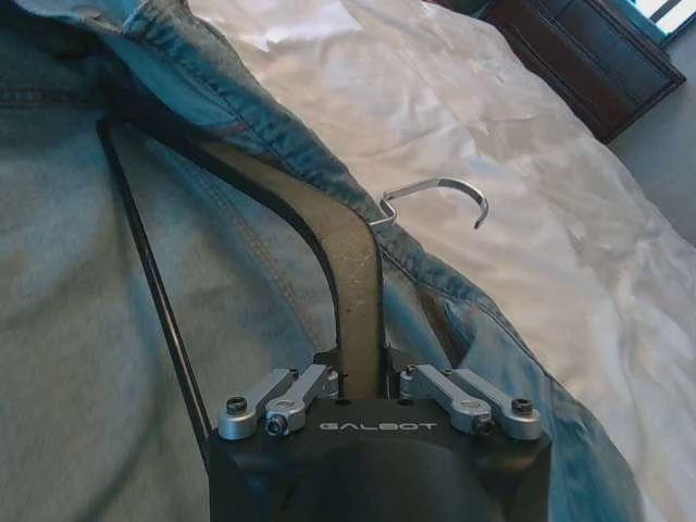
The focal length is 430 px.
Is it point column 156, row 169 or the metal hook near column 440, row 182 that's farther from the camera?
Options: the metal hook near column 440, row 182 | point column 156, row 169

the metal hook near column 440, row 182

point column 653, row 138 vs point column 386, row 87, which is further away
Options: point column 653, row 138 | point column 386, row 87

point column 653, row 138

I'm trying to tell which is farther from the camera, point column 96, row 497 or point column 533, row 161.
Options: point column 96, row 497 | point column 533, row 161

point column 533, row 161

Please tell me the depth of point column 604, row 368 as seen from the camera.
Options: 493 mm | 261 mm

493 mm

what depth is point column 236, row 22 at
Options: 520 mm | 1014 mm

520 mm

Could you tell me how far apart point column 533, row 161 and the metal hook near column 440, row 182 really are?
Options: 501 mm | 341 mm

341 mm

